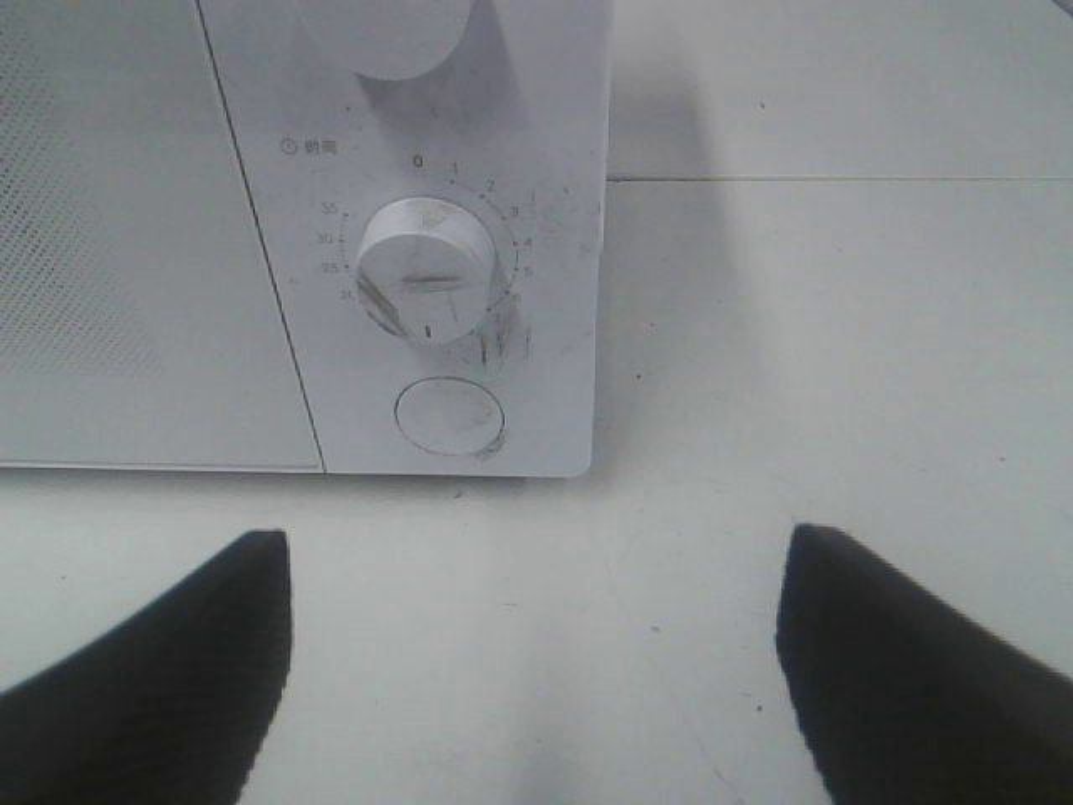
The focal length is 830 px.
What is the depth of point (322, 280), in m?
0.240
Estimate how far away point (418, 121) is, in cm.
20.7
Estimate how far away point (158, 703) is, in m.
0.080
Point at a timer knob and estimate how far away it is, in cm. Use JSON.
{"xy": [428, 270], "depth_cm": 21.5}
